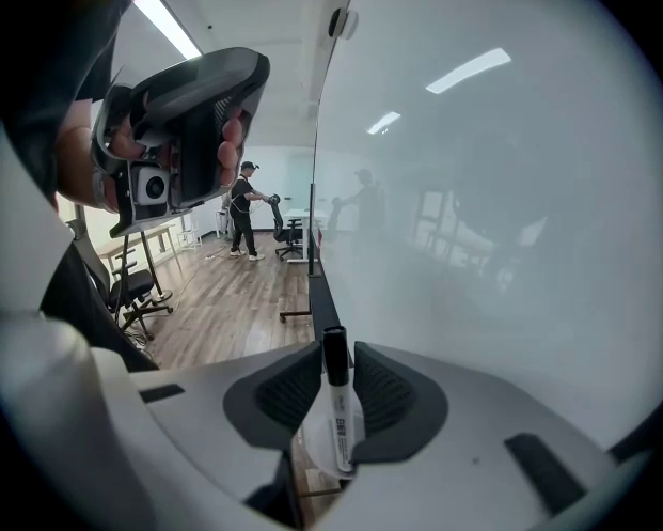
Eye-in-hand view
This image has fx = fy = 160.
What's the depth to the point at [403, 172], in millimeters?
Roughly 120 mm.
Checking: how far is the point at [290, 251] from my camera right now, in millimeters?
The point at [290, 251] sits about 3108 mm away.
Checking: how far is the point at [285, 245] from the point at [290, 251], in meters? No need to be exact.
It comes to 0.55 m.
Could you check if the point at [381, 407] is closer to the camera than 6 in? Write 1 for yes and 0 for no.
1
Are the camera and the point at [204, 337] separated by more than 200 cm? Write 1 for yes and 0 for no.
0
